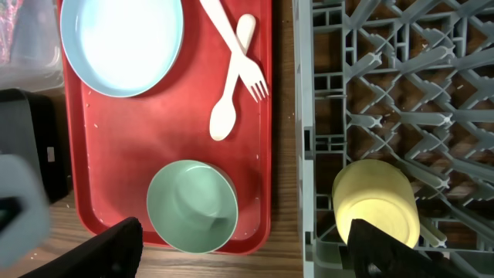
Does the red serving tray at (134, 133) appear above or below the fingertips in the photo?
above
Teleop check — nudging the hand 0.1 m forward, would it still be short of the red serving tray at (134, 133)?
yes
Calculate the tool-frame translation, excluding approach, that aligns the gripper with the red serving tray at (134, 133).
left by 16.1 cm, then down by 7.3 cm
